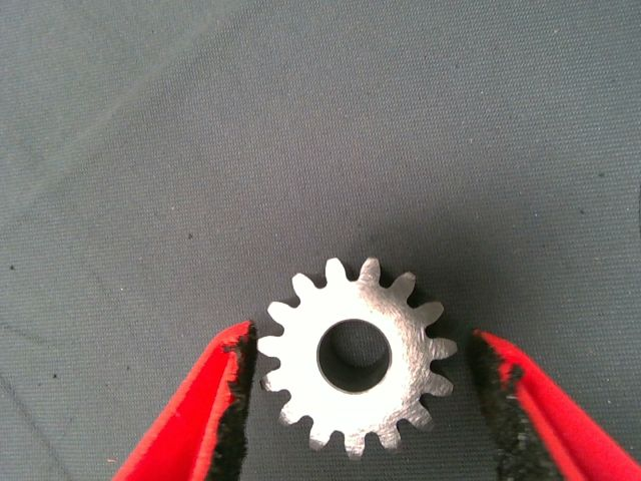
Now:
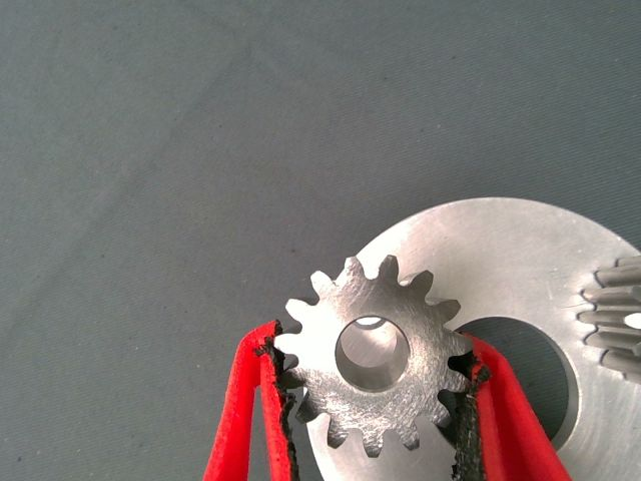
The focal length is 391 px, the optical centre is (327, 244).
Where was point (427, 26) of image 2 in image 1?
out of view
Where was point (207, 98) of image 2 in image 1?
out of view
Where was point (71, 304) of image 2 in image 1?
[279, 40]
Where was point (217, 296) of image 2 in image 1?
[505, 47]
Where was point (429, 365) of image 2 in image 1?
moved
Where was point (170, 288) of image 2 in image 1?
[433, 30]
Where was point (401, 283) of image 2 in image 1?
on the gripper
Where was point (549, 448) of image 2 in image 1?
on the gripper
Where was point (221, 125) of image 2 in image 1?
out of view
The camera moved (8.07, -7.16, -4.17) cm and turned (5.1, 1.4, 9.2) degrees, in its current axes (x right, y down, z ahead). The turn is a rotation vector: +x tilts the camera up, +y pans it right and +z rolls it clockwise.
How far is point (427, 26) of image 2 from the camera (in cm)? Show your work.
Same point in image 1: out of view, so can't triangulate
Estimated depth ~ 16.2 cm
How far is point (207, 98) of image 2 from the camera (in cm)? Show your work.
Same point in image 1: out of view, so can't triangulate
Estimated depth ~ 16.8 cm
